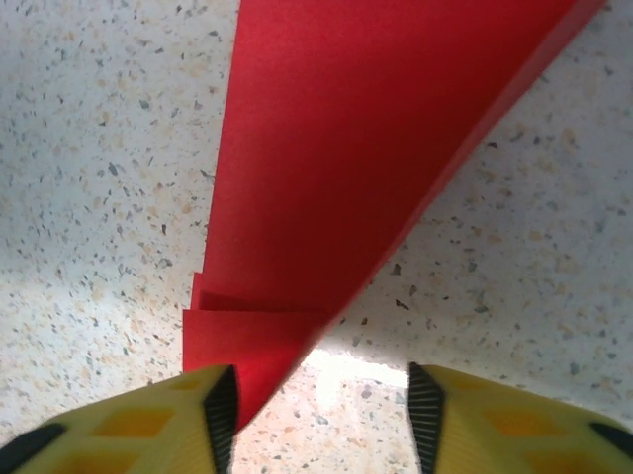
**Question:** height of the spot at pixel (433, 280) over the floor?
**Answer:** 0.0 centimeters

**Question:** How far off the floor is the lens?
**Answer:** 10.8 centimeters

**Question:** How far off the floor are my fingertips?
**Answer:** 2.5 centimeters

